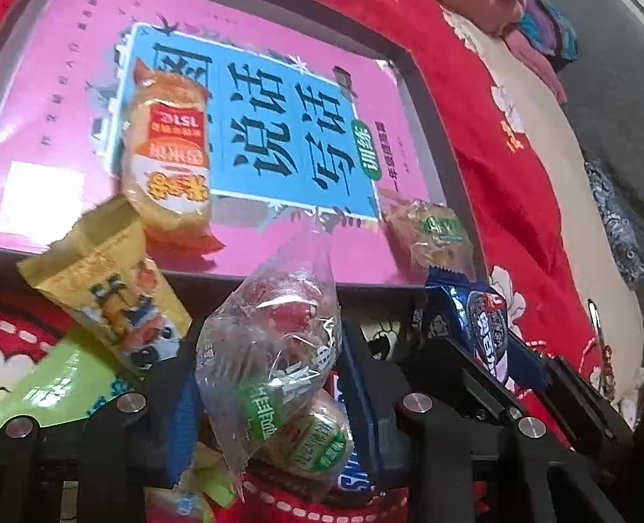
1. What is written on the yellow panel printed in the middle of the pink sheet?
The panel on the pink sheet is blue rather than yellow, and it bears large dark Chinese characters.
2. Assess if the yellow packet at 112,289 is at a larger distance from the camera than the spot at 165,158. Yes or no?
No.
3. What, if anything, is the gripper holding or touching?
A clear plastic package with a green label is between the gripper's jaws, although it is not clear whether it is firmly held.
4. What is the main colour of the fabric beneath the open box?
The fabric beneath the box is mainly red.
